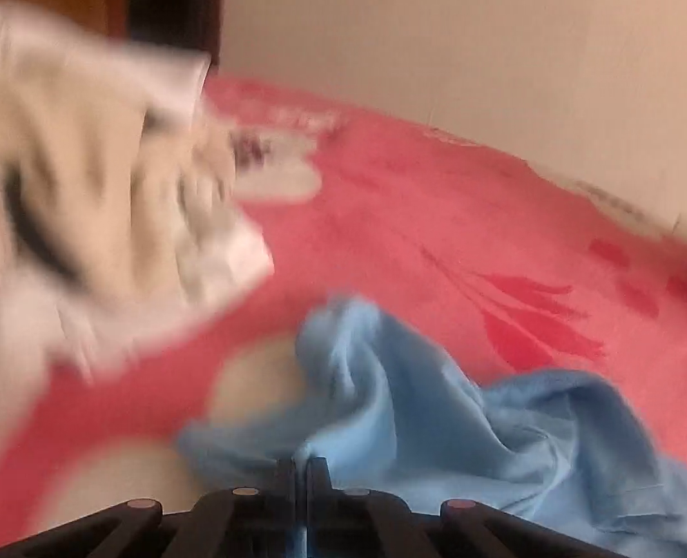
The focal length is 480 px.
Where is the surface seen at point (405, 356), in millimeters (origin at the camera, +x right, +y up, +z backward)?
(26, -32, -197)

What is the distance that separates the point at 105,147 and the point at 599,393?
9.71 inches

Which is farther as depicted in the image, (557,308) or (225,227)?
(557,308)

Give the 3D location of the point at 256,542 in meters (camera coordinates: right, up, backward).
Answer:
(-0.017, -0.053, -0.085)

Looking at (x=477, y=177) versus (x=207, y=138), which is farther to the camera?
(x=477, y=177)

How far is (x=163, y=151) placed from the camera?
0.772ft

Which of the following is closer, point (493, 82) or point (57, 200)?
point (57, 200)

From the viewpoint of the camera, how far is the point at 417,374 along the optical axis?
0.188 m

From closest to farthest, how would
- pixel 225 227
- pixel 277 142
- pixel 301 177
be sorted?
pixel 225 227 → pixel 301 177 → pixel 277 142

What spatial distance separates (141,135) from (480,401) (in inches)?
7.94

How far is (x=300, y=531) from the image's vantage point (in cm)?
9.1

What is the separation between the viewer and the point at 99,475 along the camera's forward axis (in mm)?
156

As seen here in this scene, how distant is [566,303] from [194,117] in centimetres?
28.0

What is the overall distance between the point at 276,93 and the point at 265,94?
18mm

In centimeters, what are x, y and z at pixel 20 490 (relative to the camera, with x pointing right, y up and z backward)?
(-12.5, -7.8, -14.1)

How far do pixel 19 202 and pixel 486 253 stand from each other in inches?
11.91

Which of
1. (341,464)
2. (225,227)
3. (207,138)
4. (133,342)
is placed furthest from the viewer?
(207,138)

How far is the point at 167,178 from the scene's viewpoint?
0.229 meters

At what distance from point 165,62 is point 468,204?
27.7cm

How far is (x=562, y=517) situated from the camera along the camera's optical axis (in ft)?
0.541

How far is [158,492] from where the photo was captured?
0.155 metres

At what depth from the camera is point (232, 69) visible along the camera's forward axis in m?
1.664

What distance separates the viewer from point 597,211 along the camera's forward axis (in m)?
0.482
